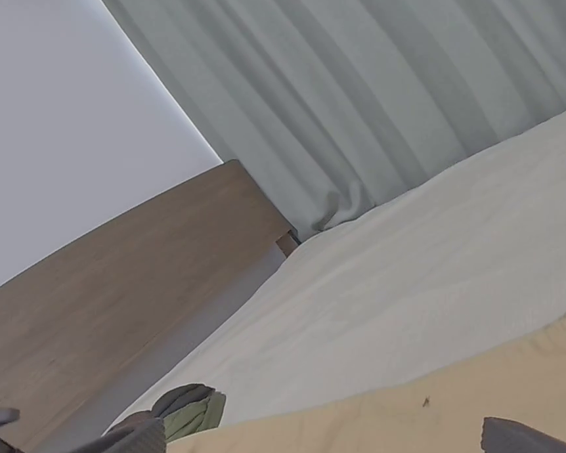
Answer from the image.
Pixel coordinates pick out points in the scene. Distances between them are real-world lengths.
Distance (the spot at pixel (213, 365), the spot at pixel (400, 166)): 33 inches
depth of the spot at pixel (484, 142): 35 inches
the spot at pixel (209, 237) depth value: 48 inches
